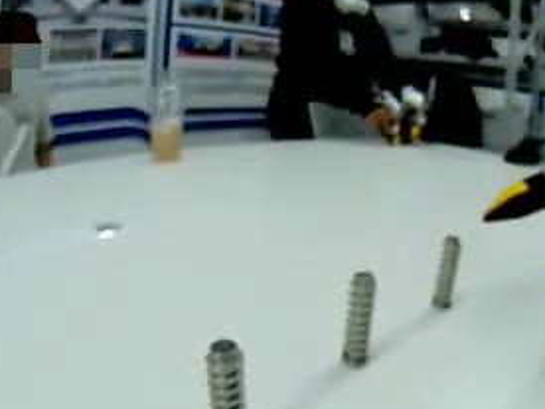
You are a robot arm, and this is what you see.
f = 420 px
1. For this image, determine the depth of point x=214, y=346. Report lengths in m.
0.160
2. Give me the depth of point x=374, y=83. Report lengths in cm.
142.2
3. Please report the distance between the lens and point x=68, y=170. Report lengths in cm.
87.1
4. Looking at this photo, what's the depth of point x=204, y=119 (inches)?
96.4
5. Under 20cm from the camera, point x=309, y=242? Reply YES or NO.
NO.
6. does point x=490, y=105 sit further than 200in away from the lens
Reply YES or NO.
NO.
